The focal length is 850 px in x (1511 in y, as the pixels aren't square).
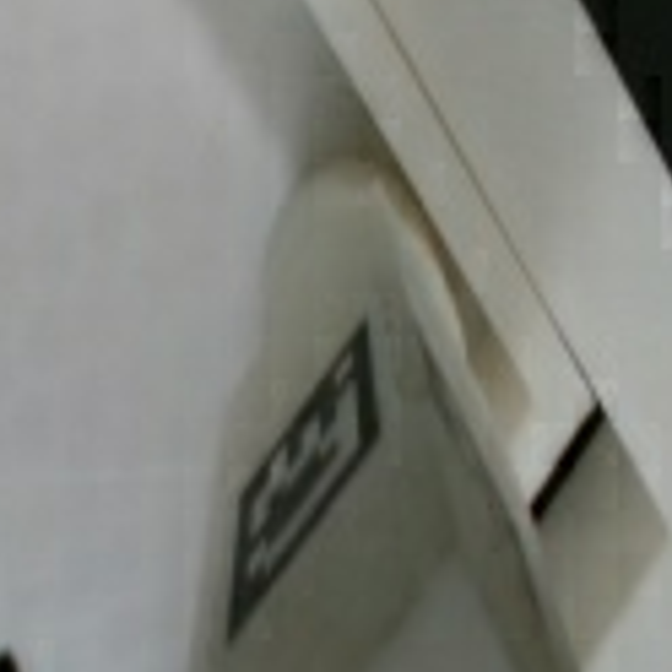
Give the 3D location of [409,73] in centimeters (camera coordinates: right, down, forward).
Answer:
(1.1, -2.2, 12.6)

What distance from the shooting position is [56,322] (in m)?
0.16

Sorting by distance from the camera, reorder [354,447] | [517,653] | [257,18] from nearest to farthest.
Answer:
[517,653] < [354,447] < [257,18]

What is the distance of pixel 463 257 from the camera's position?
0.13 m

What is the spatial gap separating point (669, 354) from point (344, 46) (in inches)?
2.26

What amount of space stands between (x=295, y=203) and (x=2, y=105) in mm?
53

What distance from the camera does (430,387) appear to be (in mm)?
85

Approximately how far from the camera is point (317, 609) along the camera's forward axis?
0.251ft

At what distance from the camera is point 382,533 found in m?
0.07

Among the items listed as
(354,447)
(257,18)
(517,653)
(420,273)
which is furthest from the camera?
(257,18)

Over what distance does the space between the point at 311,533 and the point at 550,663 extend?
0.02 m

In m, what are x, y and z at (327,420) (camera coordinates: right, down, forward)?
(-0.001, 0.005, 0.098)

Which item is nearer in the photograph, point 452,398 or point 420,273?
point 452,398

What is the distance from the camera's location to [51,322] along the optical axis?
158mm

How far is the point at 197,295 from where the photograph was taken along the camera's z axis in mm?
159

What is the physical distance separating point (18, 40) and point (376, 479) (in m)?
0.10

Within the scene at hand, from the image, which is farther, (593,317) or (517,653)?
(593,317)

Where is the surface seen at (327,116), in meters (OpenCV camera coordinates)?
(-0.001, -0.022, 0.154)

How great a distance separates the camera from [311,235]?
0.462 feet

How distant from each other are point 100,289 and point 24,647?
0.04m

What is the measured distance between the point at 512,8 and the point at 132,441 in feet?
0.28

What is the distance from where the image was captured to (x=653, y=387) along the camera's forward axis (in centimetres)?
13.5

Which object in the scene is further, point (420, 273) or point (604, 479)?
point (604, 479)
